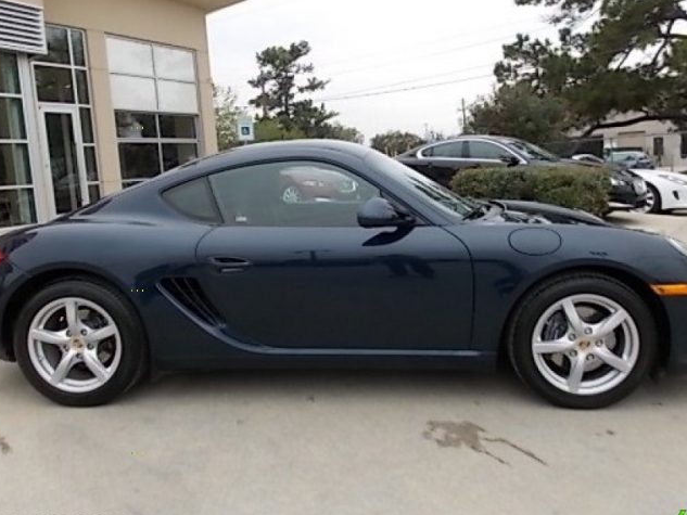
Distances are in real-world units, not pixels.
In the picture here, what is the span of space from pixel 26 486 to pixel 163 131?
14.7 meters

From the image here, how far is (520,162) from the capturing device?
9778 mm

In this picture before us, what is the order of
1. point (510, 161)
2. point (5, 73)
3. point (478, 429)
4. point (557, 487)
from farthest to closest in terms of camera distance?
point (5, 73)
point (510, 161)
point (478, 429)
point (557, 487)

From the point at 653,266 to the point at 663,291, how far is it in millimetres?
123

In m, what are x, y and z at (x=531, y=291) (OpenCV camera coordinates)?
(0.91, 0.16, 2.81)

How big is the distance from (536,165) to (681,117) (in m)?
20.7

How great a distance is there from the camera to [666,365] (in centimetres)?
279

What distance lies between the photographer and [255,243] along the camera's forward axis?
295 cm

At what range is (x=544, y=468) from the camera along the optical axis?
94.5 inches

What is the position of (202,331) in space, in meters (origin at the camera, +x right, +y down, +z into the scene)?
(-0.72, 0.37, 2.99)

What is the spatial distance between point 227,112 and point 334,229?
106 feet

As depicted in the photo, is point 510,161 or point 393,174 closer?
point 393,174

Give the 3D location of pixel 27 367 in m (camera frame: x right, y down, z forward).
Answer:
(-1.68, 0.58, 3.13)

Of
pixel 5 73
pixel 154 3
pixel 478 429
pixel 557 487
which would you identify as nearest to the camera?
pixel 557 487

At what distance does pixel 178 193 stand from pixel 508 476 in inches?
84.8

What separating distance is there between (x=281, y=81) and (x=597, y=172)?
4710 cm

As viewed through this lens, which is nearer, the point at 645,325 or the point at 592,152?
the point at 645,325

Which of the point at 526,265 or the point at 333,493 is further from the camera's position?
the point at 526,265

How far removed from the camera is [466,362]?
2.89 meters

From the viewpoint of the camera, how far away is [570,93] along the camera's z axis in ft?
79.1

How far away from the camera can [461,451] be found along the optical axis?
8.40ft

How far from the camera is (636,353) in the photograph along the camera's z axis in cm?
277

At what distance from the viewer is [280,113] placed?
51.3m
